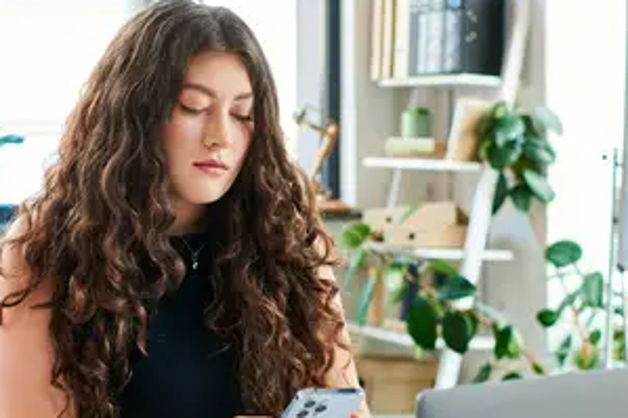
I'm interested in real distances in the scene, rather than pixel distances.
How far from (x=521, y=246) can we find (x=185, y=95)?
1.90 m

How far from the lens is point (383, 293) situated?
3657 mm

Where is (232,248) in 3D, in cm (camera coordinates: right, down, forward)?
(-12, 6, 197)

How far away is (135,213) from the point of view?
6.19 feet

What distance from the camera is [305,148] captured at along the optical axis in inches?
157

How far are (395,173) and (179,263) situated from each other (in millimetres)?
2037

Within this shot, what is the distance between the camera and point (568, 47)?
140 inches

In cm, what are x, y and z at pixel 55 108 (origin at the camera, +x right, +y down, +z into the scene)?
(-74, -29, 386)

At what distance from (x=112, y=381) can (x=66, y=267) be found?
0.55ft

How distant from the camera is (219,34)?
190 cm

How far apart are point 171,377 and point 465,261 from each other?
5.48 feet

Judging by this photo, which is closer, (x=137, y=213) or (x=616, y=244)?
(x=137, y=213)

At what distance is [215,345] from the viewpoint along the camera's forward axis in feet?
6.38

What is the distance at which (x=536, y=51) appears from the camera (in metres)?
3.56

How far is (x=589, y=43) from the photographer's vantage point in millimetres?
3588

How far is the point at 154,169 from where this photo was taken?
1.89 metres

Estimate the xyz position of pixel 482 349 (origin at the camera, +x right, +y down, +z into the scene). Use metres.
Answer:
(0.45, 0.38, 3.63)

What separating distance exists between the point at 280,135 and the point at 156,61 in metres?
0.23

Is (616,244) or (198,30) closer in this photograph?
(198,30)

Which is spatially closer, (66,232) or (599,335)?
(66,232)

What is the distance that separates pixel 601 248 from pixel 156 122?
2.04 metres
